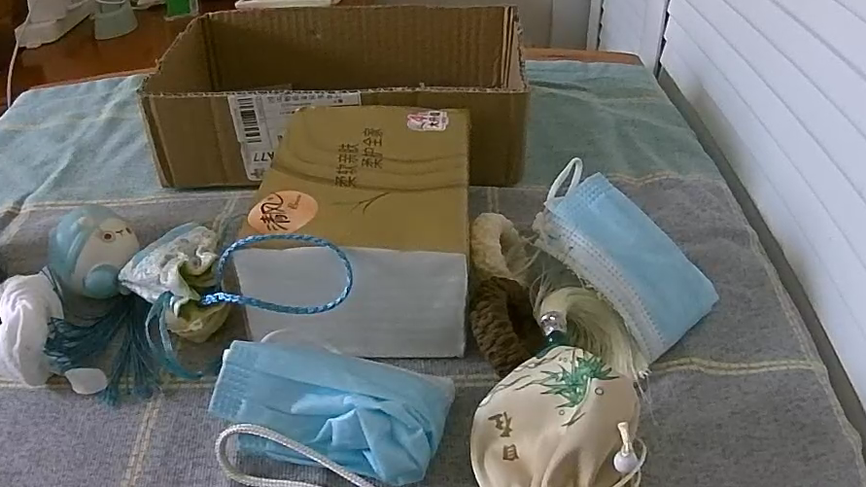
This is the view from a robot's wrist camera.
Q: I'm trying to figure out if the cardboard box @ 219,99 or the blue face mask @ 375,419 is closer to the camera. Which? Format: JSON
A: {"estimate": "blue face mask"}
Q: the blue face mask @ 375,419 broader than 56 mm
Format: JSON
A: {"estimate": false}
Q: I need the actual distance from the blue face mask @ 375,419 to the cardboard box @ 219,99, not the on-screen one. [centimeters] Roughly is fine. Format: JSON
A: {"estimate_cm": 23}
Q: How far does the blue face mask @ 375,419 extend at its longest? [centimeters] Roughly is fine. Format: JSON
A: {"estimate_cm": 9}
